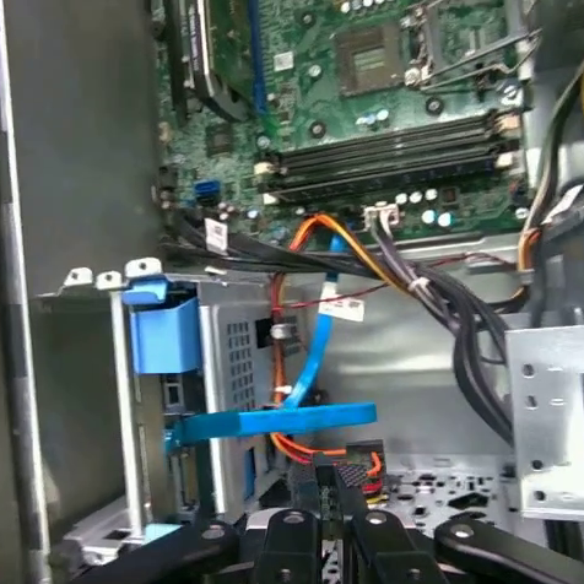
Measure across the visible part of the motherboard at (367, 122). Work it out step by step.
True span ~ 24.2 cm
Edge pixels: (160, 122), (520, 122)
Apparent span = 520 - 160 = 360 px
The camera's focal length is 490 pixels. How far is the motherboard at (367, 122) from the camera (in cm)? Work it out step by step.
Depth = focal length * true span / apparent span = 490 * 24.2 / 360 = 32.9 cm
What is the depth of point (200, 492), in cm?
20.5
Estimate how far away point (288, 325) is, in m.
0.281
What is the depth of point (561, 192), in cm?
27.9
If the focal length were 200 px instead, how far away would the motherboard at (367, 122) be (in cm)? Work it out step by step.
Depth = focal length * true span / apparent span = 200 * 24.2 / 360 = 13.4 cm
